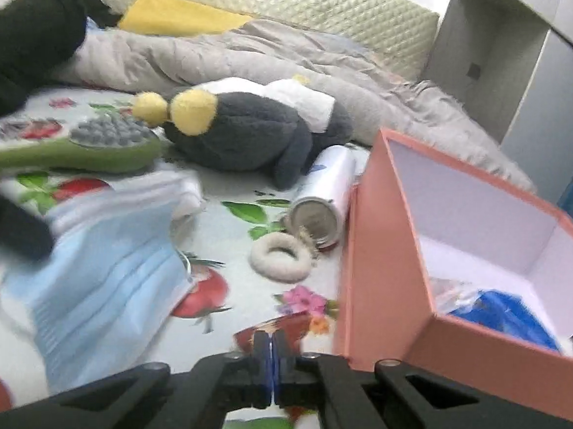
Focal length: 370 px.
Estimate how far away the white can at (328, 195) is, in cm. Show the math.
Physical size ≈ 5.3 cm
Endpoints: (299, 187), (348, 202)
Size in the image = √((348 - 299)² + (202 - 187)²) = 51 px
Depth = focal length × physical size / size in the image = 370 × 5.3 / 51 = 38.5 cm
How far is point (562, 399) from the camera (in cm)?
13.7
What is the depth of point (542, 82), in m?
1.369
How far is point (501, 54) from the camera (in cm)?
158.7
